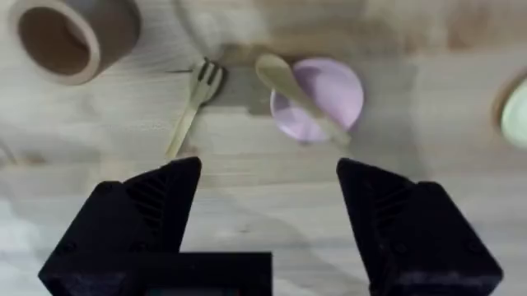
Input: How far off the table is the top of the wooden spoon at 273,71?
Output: 1.9 centimetres
